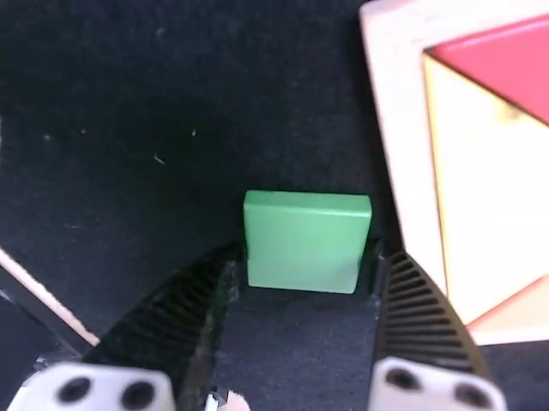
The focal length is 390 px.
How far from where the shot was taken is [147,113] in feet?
0.33

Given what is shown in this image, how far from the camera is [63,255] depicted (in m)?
0.14

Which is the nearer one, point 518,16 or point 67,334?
point 518,16

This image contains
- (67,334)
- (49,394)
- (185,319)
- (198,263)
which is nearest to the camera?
(49,394)

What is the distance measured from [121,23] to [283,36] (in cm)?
3.6

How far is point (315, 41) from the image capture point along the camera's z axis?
87mm

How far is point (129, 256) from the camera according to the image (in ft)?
0.45

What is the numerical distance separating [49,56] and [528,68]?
0.352 feet

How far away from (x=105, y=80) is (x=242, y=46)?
1.41 inches

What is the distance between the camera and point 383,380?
76mm

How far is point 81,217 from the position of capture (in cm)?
12.8

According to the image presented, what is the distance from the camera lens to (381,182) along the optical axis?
11.0cm

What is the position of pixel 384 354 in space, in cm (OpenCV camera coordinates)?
(2.4, 3.3, 8.3)

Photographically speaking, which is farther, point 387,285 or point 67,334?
point 67,334

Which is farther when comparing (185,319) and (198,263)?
(198,263)

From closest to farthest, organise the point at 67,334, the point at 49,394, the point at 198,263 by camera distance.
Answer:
the point at 49,394
the point at 198,263
the point at 67,334

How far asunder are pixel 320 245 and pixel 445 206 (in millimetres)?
36

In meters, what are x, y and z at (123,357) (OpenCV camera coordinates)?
(-0.031, 0.033, 0.083)

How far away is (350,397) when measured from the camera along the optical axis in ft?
0.62

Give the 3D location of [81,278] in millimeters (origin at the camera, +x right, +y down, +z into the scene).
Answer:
(-71, 30, 148)

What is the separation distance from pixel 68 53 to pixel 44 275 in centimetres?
9.2

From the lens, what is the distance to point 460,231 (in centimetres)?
11.0

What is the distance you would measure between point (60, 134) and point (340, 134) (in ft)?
0.25
